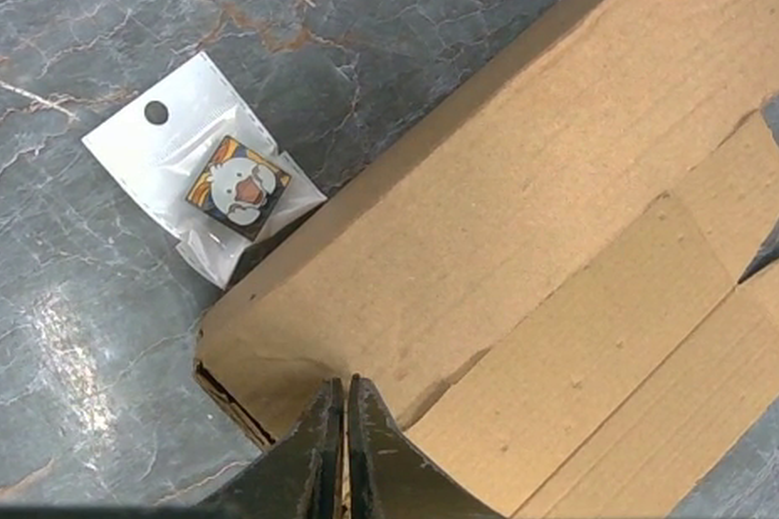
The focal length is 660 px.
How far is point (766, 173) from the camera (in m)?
0.274
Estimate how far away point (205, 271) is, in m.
0.223
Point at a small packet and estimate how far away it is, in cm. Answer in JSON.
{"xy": [187, 150], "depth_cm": 22.0}
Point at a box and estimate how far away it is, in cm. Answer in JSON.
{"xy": [528, 272], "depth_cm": 16.1}
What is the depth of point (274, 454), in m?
0.100
